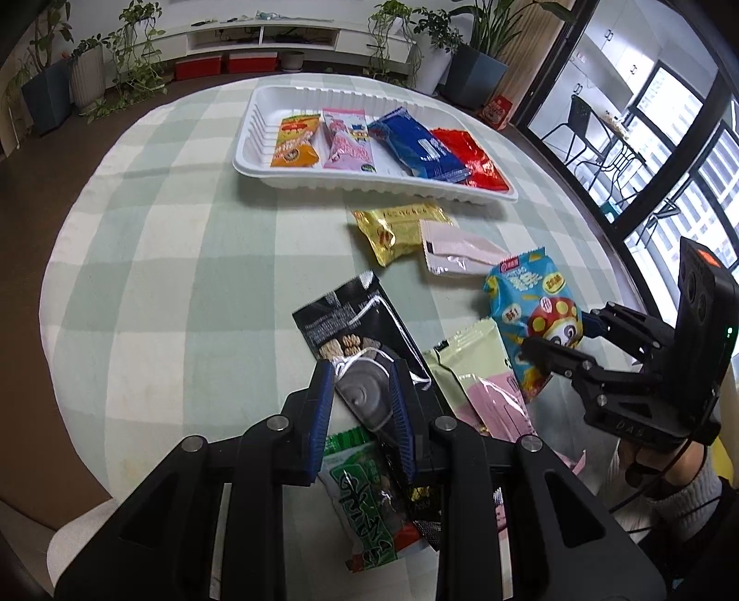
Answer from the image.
Q1. Of the two, point column 374, row 456 and point column 566, row 154, which is closest to the camera?
A1. point column 374, row 456

Q2. Where along the depth axis is point column 265, row 314, counting from the camera (cm)?
A2. 16.3 centimetres

Q3. Of point column 549, row 159 and point column 167, row 392, which lies nearer to the camera?
A3. point column 167, row 392

Q4. the depth at point column 457, row 342 (cm)?
A4. 16.4 centimetres

Q5. what is distance of point column 155, row 126 to the camera
Report lengths in cm.
A5. 23.6 centimetres

